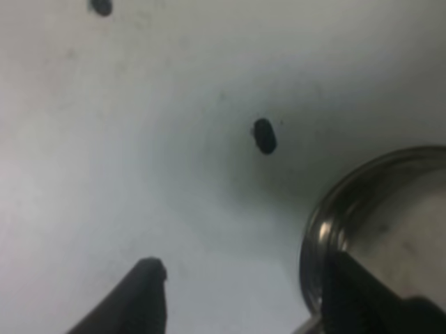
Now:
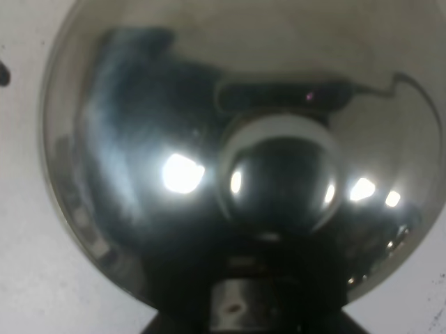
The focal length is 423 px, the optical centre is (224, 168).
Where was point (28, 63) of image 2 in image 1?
[295, 145]
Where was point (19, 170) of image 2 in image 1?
[242, 224]
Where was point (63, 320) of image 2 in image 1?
out of view
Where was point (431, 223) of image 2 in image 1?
out of view
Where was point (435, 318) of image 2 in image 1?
out of view
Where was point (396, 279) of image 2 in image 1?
out of view
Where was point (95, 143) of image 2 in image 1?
[316, 230]
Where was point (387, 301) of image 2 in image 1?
out of view
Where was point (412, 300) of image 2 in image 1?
out of view
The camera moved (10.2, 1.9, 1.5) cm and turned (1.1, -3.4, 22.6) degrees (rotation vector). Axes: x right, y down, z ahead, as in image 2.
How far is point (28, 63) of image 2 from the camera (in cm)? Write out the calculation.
Same point in image 1: (295, 145)
Lens distortion: small
Without the rotation = (295, 145) rotated by (-1.1, 3.4, -22.6) degrees = (307, 122)
Parallax in x = 307 - 28 = 279 px
Pixels from centre = 307 - 224 = 83 px
Depth = (focal length * move right - pixels from centre * move ahead) / parallax = (423 * 10.2 - 83 * 1.5) / 279 = (4314.6 - 124.5) / 279 = 4190.1 / 279 = 15.0 cm
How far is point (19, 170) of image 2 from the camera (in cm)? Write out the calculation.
Same point in image 1: (242, 224)
Lens distortion: small
Without the rotation = (242, 224) rotated by (-1.1, 3.4, -22.6) degrees = (289, 216)
Parallax in x = 289 - 19 = 270 px
Pixels from centre = 289 - 224 = 65 px
Depth = (focal length * move right - pixels from centre * move ahead) / parallax = (423 * 10.2 - 65 * 1.5) / 270 = (4314.6 - 97.5) / 270 = 4217.1 / 270 = 15.6 cm
